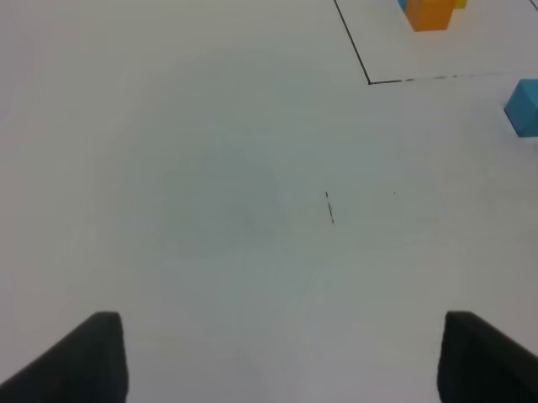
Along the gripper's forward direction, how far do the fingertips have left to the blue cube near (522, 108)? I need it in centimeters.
38.0 centimeters
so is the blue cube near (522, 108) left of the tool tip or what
No
